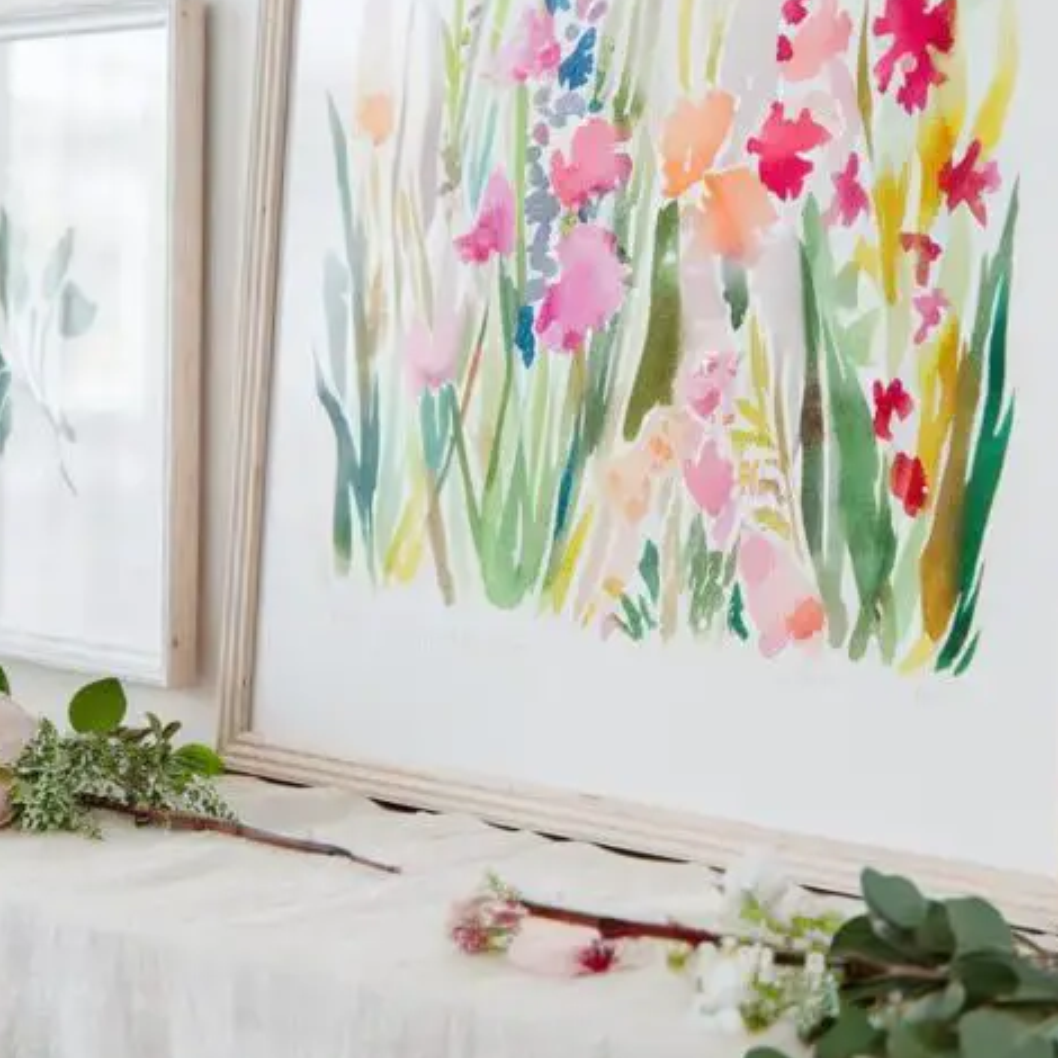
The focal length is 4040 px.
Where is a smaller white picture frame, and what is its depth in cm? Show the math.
Location: (37, 334)
Edges: (37, 660), (41, 16)
Size in pixels = sqrt((41 - 37)**2 + (660 - 16)**2) = 644 px
Actual size ~ 34.0 cm
Depth = focal length * actual size / size in pixels = 4040 * 34.0 / 644 = 213.3 cm
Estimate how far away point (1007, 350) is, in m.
1.650
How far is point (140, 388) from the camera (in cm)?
205.3
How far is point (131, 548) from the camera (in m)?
2.059
